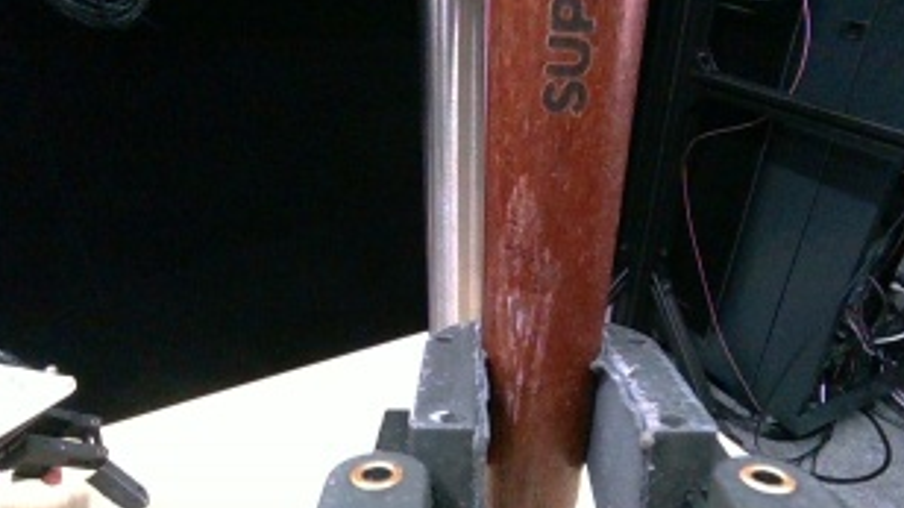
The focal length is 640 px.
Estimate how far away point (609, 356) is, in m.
0.091
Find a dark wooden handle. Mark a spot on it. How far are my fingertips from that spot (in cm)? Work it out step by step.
Where the fingertips would meet: pixel (522, 363), depth ≈ 11.2 cm
Dark wooden handle: pixel (565, 24), depth ≈ 7.0 cm
Forward = object depth - fingertip depth = 7.0 - 11.2 = -4.2 cm
Right of the fingertips ≈ 0.1 cm
Down from the fingertips ≈ -4.0 cm
Distance = sqrt(forward^2 + right^2 + down^2) = sqrt((-4.2)^2 + 0.1^2 + (-4.0)^2) = 5.8 cm
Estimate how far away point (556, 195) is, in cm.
7.8
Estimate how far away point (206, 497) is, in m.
0.475
